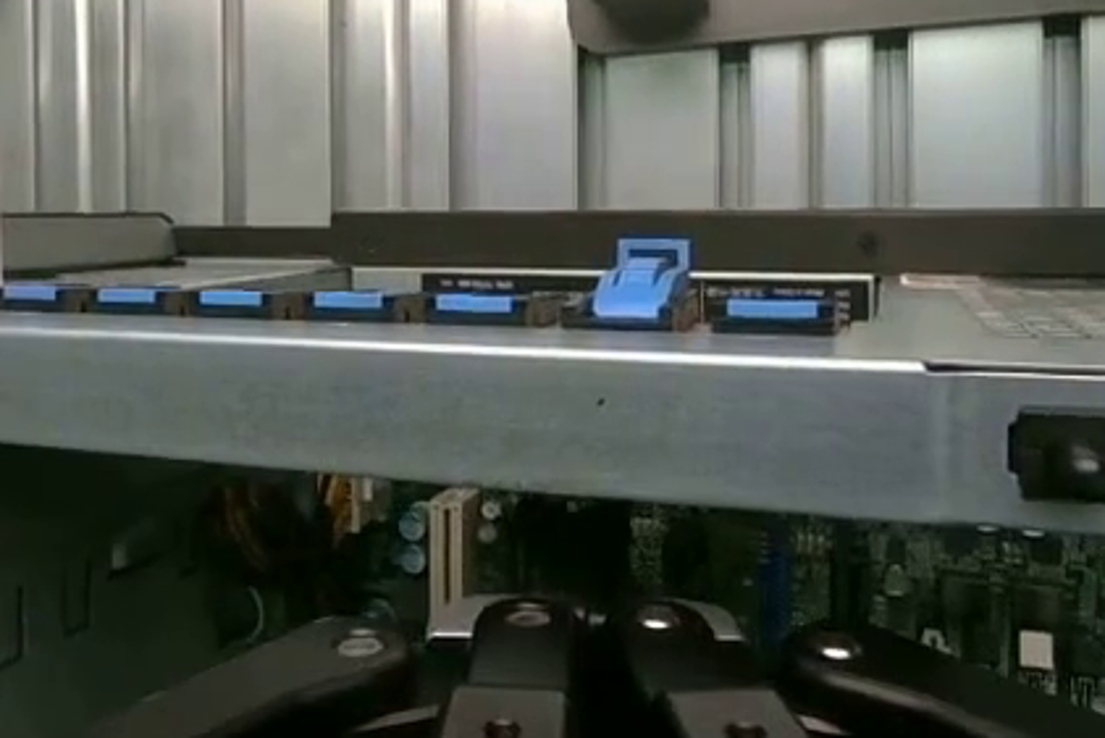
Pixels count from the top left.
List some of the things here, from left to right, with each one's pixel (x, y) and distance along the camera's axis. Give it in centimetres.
- black rectangular connector: [108, 300]; 16.9 cm
- black rectangular connector: [232, 303]; 16.1 cm
- black rectangular connector: [350, 305]; 15.4 cm
- blue plastic clip: [358, 303]; 15.4 cm
- black rectangular connector: [450, 308]; 14.9 cm
- blue plastic clip: [481, 305]; 14.8 cm
- blue plastic clip: [649, 277]; 15.3 cm
- black rectangular connector: [678, 316]; 14.3 cm
- blue plastic clip: [738, 308]; 13.5 cm
- black rectangular connector: [778, 316]; 13.3 cm

